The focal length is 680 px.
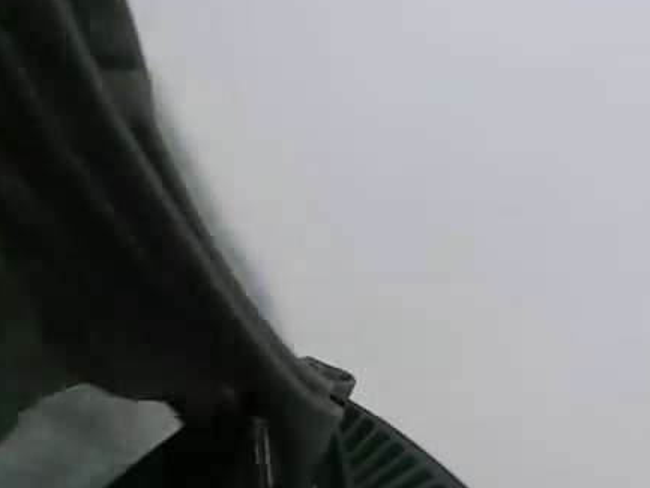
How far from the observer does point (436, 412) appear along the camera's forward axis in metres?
0.340

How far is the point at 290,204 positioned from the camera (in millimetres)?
347

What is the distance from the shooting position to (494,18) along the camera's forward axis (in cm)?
30.4

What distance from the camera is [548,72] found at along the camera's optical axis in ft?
0.993

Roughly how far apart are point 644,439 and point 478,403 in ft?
0.254

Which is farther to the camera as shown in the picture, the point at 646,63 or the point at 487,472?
the point at 487,472

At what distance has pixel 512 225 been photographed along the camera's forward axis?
0.316m

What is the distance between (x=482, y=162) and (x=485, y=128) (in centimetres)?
1.6

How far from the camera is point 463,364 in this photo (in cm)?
33.1

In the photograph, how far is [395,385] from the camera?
1.125 feet

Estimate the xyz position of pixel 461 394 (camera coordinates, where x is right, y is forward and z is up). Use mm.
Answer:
(68, 334, -74)

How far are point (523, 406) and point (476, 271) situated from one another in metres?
0.070

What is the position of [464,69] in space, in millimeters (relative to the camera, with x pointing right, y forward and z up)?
(63, 312, 79)

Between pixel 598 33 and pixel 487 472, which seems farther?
pixel 487 472

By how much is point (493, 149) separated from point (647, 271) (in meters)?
0.088

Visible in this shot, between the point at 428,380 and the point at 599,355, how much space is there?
81 millimetres

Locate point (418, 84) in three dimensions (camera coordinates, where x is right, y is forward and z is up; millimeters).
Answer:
(43, 319, 74)

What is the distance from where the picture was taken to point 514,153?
12.30 inches

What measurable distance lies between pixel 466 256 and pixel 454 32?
0.102 meters

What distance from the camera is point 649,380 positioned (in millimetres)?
313
